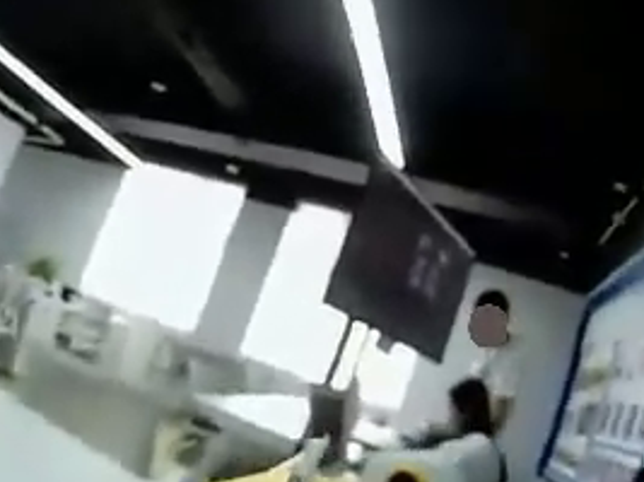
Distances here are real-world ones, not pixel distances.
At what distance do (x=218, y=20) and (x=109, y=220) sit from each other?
3443 millimetres

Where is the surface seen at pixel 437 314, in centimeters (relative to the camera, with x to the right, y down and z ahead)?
(32.5, 20.6, 139.9)

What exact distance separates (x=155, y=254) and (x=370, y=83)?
3.59 m

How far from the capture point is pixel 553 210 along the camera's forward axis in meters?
3.84

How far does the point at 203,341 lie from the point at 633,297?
3.90 m

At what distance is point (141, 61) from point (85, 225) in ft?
8.61

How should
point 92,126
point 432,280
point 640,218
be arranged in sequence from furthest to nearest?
point 92,126 → point 640,218 → point 432,280

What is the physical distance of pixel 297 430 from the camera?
95.23 inches

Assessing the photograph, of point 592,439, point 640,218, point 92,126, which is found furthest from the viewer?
point 92,126

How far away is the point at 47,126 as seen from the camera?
5580 mm

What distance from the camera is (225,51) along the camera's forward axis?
3.13m

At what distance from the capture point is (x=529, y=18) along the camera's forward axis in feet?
6.73

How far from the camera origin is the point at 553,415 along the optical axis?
405.8cm

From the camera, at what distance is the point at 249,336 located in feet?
16.20

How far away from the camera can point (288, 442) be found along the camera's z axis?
7.037 feet

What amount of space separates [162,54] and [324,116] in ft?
4.16

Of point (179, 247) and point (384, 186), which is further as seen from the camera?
point (179, 247)

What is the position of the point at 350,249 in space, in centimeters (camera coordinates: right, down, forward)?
(6.0, 1.8, 105.3)

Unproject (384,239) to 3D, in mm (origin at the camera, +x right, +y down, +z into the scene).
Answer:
(141, -2, 1145)

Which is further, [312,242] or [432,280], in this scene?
[312,242]

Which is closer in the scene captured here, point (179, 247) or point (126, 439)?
point (126, 439)

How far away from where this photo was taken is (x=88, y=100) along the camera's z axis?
4.51 m

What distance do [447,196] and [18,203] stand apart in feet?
16.52
